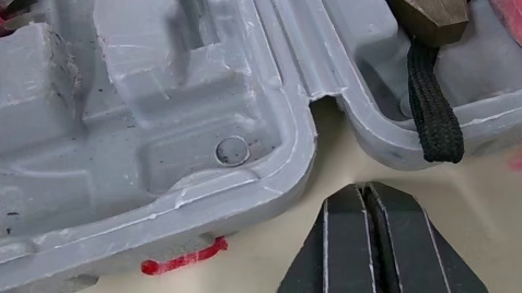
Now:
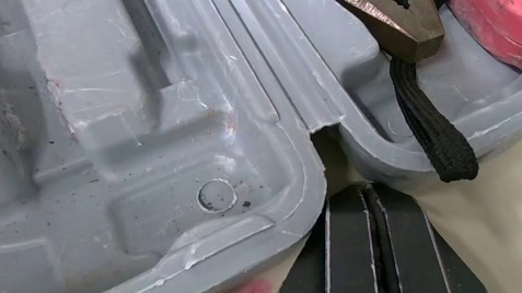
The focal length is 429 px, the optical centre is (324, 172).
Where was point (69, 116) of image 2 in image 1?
[109, 68]
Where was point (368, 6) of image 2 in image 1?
out of view
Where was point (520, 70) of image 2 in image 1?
out of view
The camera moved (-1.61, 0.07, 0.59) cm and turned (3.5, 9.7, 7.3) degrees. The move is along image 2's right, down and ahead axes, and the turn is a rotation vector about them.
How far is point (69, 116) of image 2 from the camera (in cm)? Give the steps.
In image 1: (109, 68)
Lens distortion: small
With the camera's turn undone = (109, 68) rotated by (-3.5, -9.7, -7.3) degrees = (1, 121)
Shift in x = 1 - 69 = -68 px
Pixels from centre = 1 - 324 = -323 px
Depth = (focal length · move right - pixels from centre · move ahead) / shift = (429 · (-1.61) - (-323) · 0.59) / (-68) = (-690.69 - (-190.57)) / (-68) = -500.12 / (-68) = 7.4 cm
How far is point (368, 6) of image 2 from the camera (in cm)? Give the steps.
In image 1: out of view, so can't triangulate
Depth by eye ≈ 10.1 cm
